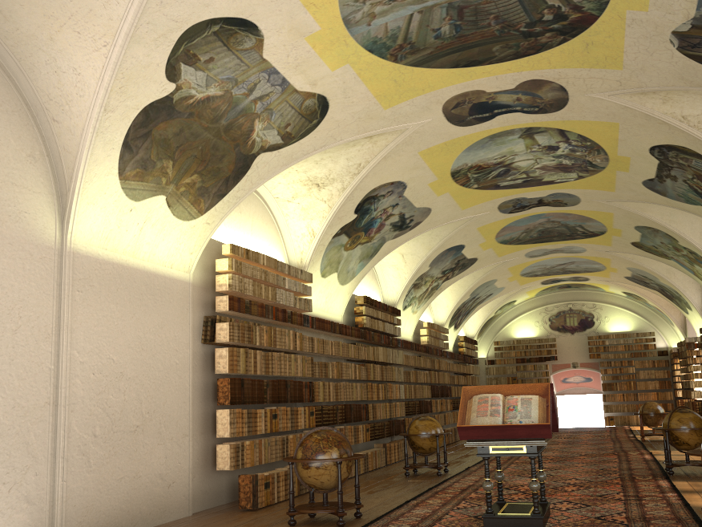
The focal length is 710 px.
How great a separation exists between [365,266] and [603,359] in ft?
75.9

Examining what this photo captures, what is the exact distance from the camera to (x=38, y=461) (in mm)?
9117

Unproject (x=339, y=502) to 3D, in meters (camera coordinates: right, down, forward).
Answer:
(-0.17, 3.52, 10.38)

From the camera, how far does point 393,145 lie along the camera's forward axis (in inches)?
592

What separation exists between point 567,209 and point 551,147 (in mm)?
6016

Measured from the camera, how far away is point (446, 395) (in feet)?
97.8

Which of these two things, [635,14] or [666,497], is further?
[666,497]

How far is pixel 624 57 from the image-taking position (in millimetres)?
11621

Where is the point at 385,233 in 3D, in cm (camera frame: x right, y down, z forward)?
(96, -81, 1949)

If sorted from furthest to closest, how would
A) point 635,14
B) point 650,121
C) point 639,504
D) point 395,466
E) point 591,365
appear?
point 591,365 → point 395,466 → point 650,121 → point 639,504 → point 635,14

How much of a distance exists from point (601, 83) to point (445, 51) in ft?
10.1

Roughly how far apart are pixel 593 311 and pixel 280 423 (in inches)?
1128

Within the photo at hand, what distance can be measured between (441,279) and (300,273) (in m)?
11.5

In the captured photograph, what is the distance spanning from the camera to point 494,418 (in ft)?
31.5

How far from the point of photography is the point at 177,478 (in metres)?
11.8

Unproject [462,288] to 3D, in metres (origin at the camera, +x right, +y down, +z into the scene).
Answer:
(4.85, 1.08, 30.71)

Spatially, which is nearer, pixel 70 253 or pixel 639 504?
pixel 70 253

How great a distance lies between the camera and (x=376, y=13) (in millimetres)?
10456

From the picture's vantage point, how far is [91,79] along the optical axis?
30.4 feet

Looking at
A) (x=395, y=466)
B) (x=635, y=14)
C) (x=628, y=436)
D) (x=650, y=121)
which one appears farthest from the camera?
(x=628, y=436)

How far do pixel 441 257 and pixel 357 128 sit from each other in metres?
11.3

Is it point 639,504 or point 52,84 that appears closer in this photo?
point 52,84

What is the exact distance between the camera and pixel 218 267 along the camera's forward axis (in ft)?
43.4
